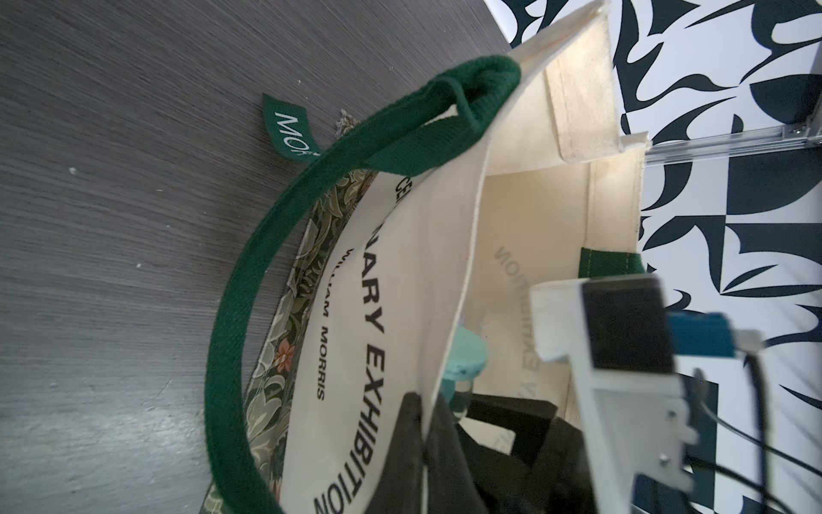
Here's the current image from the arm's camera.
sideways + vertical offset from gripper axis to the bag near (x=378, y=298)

left 1.3 cm / up 2.4 cm

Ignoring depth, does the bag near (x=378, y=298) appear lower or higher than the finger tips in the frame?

higher

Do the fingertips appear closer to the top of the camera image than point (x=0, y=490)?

yes

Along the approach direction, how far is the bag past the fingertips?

2.7 cm

